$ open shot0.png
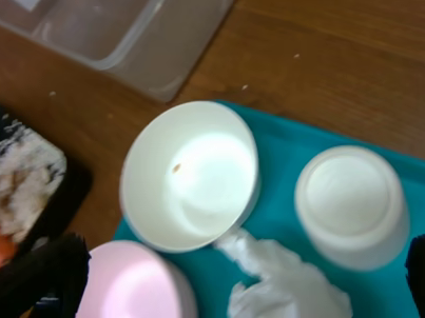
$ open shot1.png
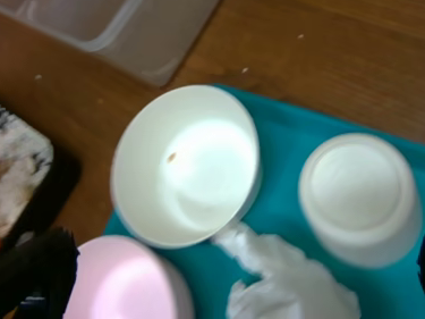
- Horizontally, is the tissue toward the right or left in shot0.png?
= right
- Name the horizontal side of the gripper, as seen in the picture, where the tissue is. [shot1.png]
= right
